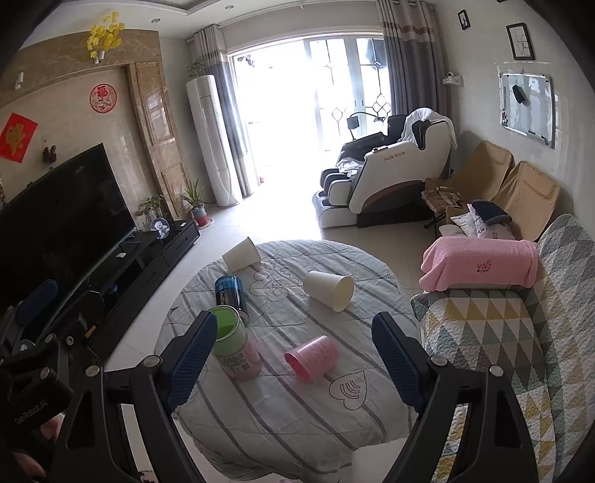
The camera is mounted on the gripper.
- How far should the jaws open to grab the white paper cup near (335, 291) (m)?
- 0.061 m
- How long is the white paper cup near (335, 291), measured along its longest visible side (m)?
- 0.103 m
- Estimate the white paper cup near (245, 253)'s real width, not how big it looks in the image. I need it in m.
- 0.061 m
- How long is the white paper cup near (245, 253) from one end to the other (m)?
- 0.089 m
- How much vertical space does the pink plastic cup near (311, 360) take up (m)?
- 0.063 m
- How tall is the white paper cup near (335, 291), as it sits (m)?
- 0.068 m
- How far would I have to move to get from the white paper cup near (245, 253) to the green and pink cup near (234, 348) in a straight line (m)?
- 0.314 m
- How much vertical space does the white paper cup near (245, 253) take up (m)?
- 0.064 m
